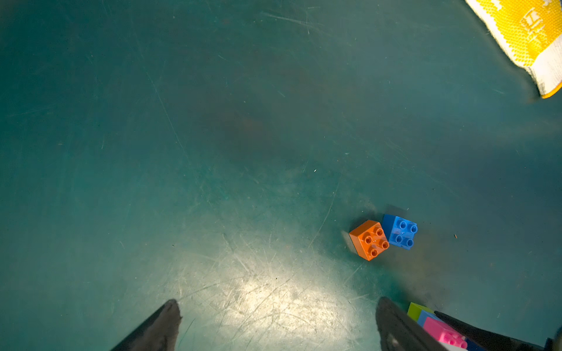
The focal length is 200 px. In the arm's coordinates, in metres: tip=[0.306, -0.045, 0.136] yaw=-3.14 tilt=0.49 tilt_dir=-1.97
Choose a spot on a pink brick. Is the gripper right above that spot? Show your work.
Pink brick: at (438, 329)
Going straight down, the gripper lands at: (254, 232)
Offset right in the picture ≈ 0.197 m
Offset up in the picture ≈ -0.101 m
Picture right, in the arm's axes = (cos(yaw), sin(yaw)) = (cos(-3.14), sin(-3.14)) = (-1.000, -0.002)
Picture up, in the arm's axes = (-sin(yaw), cos(yaw)) = (0.002, -1.000)
Move = offset right × picture right + offset up × picture up = 0.197 × (-1.000, -0.002) + (-0.101) × (0.002, -1.000) = (-0.197, 0.101) m
New position = tip + move = (0.306, -0.045) + (-0.197, 0.101) = (0.109, 0.056) m
Length of the move = √((-0.197)² + 0.101²) = 0.221 m
Lined up (within 0.02 m)? 0.221 ≥ 0.02, so no
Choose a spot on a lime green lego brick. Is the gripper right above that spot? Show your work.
Lime green lego brick: at (414, 310)
Going straight down, the gripper lands at: (254, 232)
Offset right in the picture ≈ 0.200 m
Offset up in the picture ≈ -0.100 m
Picture right, in the arm's axes = (cos(yaw), sin(yaw)) = (cos(-3.14), sin(-3.14)) = (-1.000, -0.002)
Picture up, in the arm's axes = (-sin(yaw), cos(yaw)) = (0.002, -1.000)
Move = offset right × picture right + offset up × picture up = 0.200 × (-1.000, -0.002) + (-0.100) × (0.002, -1.000) = (-0.200, 0.100) m
New position = tip + move = (0.306, -0.045) + (-0.200, 0.100) = (0.106, 0.055) m
Length of the move = √((-0.200)² + 0.100²) = 0.224 m
Lined up (within 0.02 m)? 0.224 ≥ 0.02, so no
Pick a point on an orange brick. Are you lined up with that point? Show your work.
Orange brick: at (367, 235)
Going straight down, the gripper lands at: (254, 232)
Offset right in the picture ≈ 0.123 m
Offset up in the picture ≈ -0.005 m
Picture right, in the arm's axes = (cos(yaw), sin(yaw)) = (cos(-3.14), sin(-3.14)) = (-1.000, -0.002)
Picture up, in the arm's axes = (-sin(yaw), cos(yaw)) = (0.002, -1.000)
Move = offset right × picture right + offset up × picture up = 0.123 × (-1.000, -0.002) + (-0.005) × (0.002, -1.000) = (-0.123, 0.005) m
New position = tip + move = (0.306, -0.045) + (-0.123, 0.005) = (0.183, -0.040) m
Length of the move = √((-0.123)² + 0.005²) = 0.123 m
Lined up (within 0.02 m)? 0.123 ≥ 0.02, so no
